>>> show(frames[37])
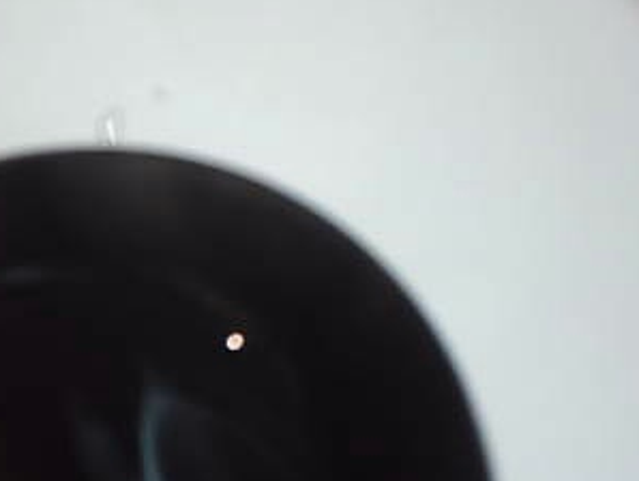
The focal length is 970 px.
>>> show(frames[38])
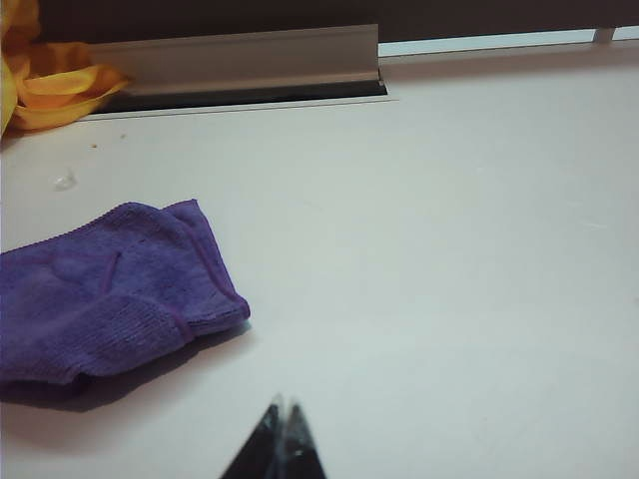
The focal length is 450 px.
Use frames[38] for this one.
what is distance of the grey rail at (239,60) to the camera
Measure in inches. 22.8
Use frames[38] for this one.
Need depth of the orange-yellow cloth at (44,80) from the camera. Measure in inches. 20.1
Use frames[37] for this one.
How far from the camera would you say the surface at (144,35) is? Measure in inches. 15.1
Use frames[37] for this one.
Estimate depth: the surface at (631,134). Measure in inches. 18.1
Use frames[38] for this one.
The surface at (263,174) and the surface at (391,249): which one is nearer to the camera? surface at (391,249)
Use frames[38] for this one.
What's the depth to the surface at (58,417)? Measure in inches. 8.9
